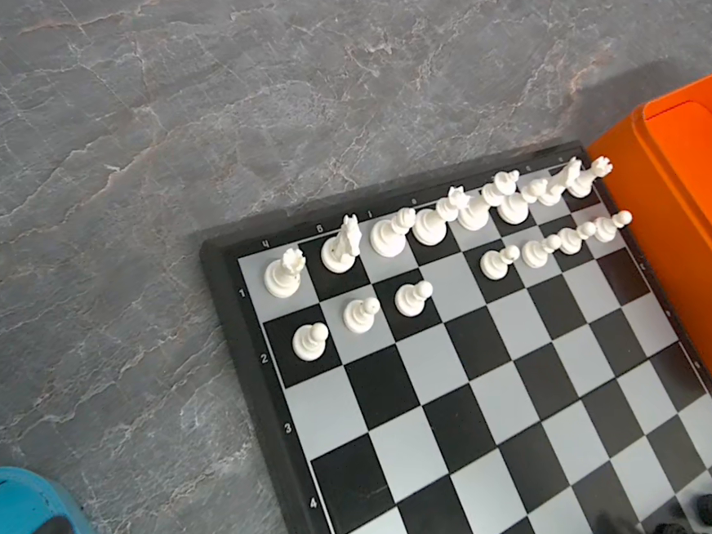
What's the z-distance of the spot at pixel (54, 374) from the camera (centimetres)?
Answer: The depth is 24.2 centimeters.
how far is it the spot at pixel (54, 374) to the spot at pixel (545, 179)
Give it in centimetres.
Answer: Roughly 30.6 centimeters in a straight line.
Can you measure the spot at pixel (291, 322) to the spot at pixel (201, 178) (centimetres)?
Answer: I get 9.3 centimeters.
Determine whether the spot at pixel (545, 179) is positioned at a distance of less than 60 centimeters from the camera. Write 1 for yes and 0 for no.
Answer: 1
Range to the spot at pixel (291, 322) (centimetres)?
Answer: That's 27.1 centimeters.
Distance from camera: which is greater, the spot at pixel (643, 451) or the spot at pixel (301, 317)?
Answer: That's the spot at pixel (643, 451).
